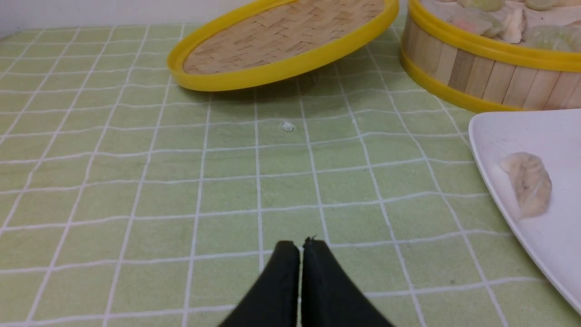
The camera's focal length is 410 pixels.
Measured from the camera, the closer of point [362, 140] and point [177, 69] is point [362, 140].
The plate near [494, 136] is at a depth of 0.356 m.
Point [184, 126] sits 0.396 m from the camera.
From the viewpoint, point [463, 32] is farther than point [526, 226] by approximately 0.089 m.
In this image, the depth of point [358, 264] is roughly 0.277 m.
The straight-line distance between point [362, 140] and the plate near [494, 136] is 0.113 m.
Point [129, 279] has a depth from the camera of 0.270 m.
